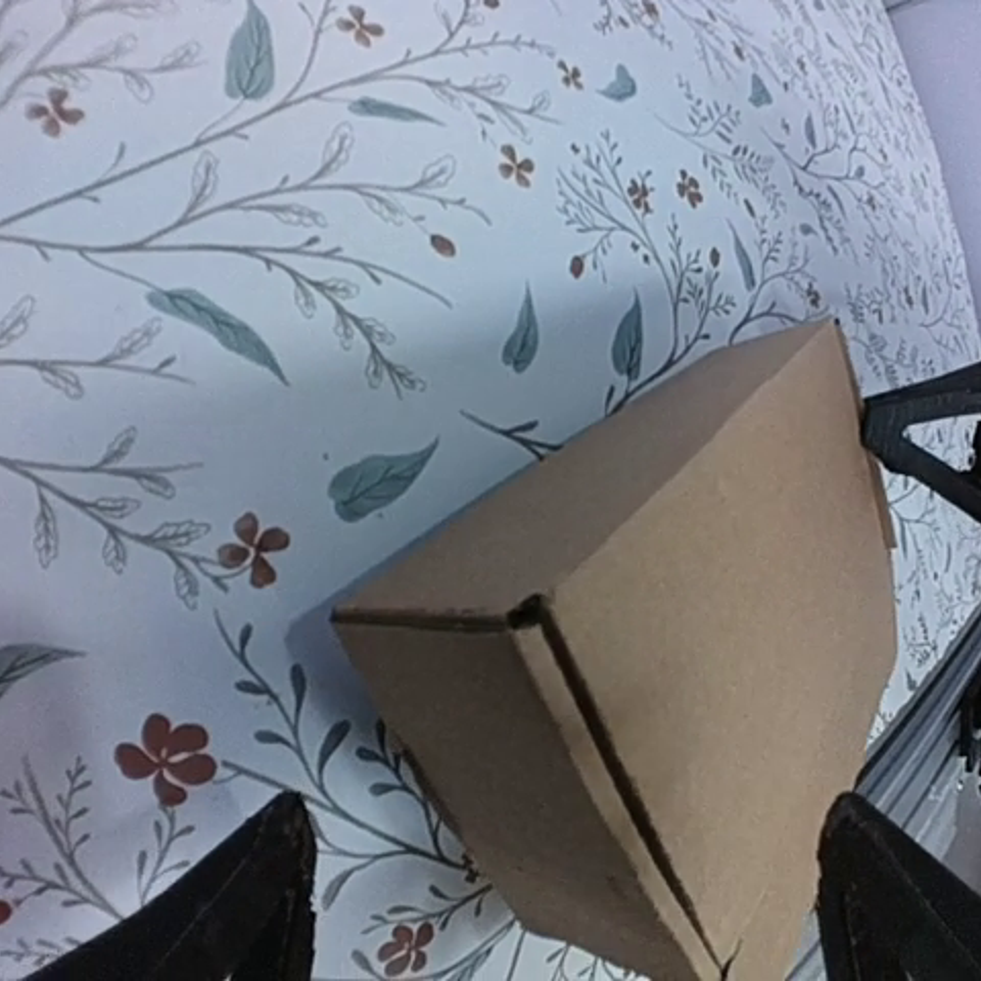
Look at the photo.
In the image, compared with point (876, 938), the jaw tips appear higher.
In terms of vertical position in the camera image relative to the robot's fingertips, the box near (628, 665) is further up.
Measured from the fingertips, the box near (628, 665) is 2.8 cm away.
